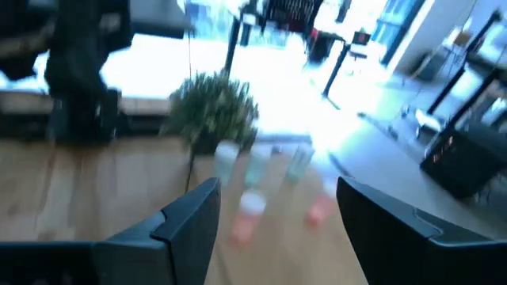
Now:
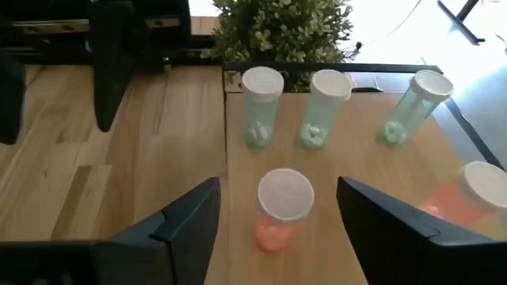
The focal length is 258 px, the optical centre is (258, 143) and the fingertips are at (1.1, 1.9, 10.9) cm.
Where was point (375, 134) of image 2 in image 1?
[284, 177]
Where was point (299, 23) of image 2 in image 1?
[232, 113]
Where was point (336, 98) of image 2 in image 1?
[265, 158]
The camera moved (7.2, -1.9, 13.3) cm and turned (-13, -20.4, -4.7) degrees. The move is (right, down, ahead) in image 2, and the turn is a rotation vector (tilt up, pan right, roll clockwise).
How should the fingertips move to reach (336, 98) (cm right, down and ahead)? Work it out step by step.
Same point in image 1: (265, 158)
Lens distortion: small
Without the rotation = (265, 158) rotated by (13, 20.4, 4.7) degrees = (364, 102)
Shift in x = 364 - 336 = 28 px
Pixels from centre = 364 - 258 = 106 px
Depth = (focal length * move right - pixels from centre * move ahead) / shift = (258 * 7.2 - 106 * 13.3) / 28 = (1857.6 - 1409.8) / 28 = 447.8 / 28 = 16.0 cm
Right of the camera = (x - centre x) * depth / focal length = (336 - 258) * 16.0 / 258 = 4.8 cm
Down from the camera = (y - centre y) * depth / focal length = (98 - 143) * 16.0 / 258 = -2.8 cm
Offset = (right, down, depth) - fingertips = (4.8, -2.8, 16.0) - (1.1, 1.9, 10.9) = (3.7, -4.7, 5.1) cm
Between the fingers? no
